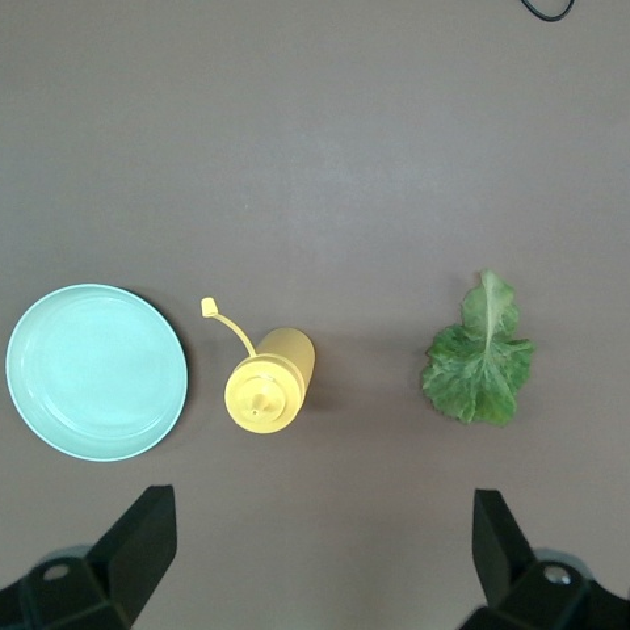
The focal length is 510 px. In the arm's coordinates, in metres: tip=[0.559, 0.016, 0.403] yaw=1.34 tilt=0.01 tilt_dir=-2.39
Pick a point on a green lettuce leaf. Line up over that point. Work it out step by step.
Green lettuce leaf: at (474, 374)
Where the gripper would land: (354, 331)
Gap right in the picture: about 0.131 m
Gap up in the picture: about -0.047 m
Picture right, in the arm's axes = (cos(yaw), sin(yaw)) = (cos(1.34), sin(1.34)) = (0.229, 0.973)
Picture up, in the arm's axes = (-sin(yaw), cos(yaw)) = (-0.973, 0.229)
Move = gap right * picture right + gap up * picture up = 0.131 * (0.229, 0.973) + (-0.047) * (-0.973, 0.229) = (0.076, 0.117) m
Target = tip + move = (0.559, 0.016) + (0.076, 0.117) = (0.635, 0.133) m
Length of the move = sqrt(0.076^2 + 0.117^2) = 0.140 m
Lined up to begin with (within 0.02 m)? 0.140 >= 0.02, so no
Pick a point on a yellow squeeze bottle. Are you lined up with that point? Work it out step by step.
Yellow squeeze bottle: at (268, 386)
Where the gripper would land: (354, 331)
Gap right in the picture: about -0.064 m
Gap up in the picture: about -0.019 m
Picture right, in the arm's axes = (cos(yaw), sin(yaw)) = (cos(1.34), sin(1.34)) = (0.229, 0.973)
Picture up, in the arm's axes = (-sin(yaw), cos(yaw)) = (-0.973, 0.229)
Move = gap right * picture right + gap up * picture up = -0.064 * (0.229, 0.973) + (-0.019) * (-0.973, 0.229) = (0.004, -0.067) m
Target = tip + move = (0.559, 0.016) + (0.004, -0.067) = (0.563, -0.051) m
Length of the move = sqrt(0.004^2 + (-0.067)^2) = 0.067 m
Lined up (within 0.02 m)? 0.067 >= 0.02, so no
